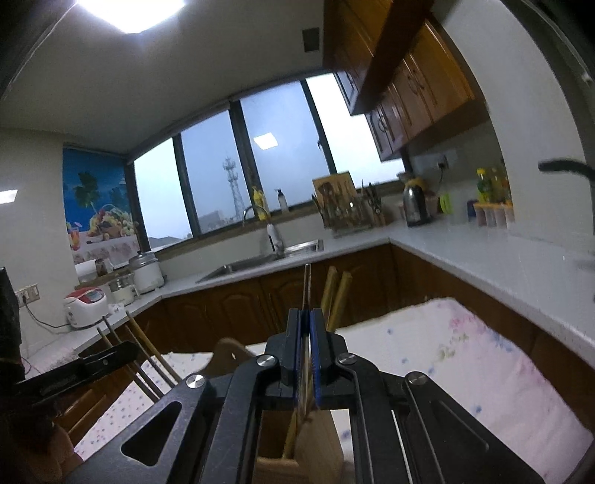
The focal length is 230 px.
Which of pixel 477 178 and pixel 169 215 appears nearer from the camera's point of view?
pixel 477 178

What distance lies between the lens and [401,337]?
0.38 meters

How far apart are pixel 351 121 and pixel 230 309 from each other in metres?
1.72

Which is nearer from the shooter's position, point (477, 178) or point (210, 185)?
point (477, 178)

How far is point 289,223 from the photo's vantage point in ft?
5.55

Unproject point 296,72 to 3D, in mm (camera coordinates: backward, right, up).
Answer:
(-1544, -44, 1617)

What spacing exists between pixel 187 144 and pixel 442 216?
2219 mm

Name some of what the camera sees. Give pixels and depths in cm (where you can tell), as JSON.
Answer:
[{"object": "utensil rack", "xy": [346, 208], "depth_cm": 148.1}, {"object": "metal chopstick", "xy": [306, 287]}, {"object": "wooden holder", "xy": [297, 454]}]

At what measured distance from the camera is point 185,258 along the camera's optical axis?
6.046 ft

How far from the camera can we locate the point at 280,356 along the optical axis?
0.08m

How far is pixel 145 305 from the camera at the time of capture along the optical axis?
3.680 feet

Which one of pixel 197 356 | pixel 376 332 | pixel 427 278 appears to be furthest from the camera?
pixel 427 278

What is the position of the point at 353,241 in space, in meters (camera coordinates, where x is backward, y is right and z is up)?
(-1.250, 0.290, 0.076)

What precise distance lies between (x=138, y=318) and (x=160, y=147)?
5.644 ft

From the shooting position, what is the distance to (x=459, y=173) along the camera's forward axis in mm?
1058

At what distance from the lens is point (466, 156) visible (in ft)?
3.04

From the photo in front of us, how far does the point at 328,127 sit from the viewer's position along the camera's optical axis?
1712 millimetres

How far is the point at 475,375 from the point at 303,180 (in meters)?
1.78
